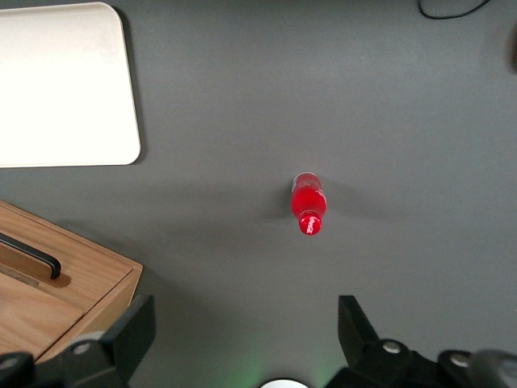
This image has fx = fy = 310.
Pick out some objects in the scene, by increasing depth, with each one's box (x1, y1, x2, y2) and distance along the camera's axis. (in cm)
- red bottle: [291, 172, 326, 235]; 43.1 cm
- wooden drawer box: [0, 201, 142, 361]; 44.9 cm
- white tray: [0, 2, 140, 167]; 56.2 cm

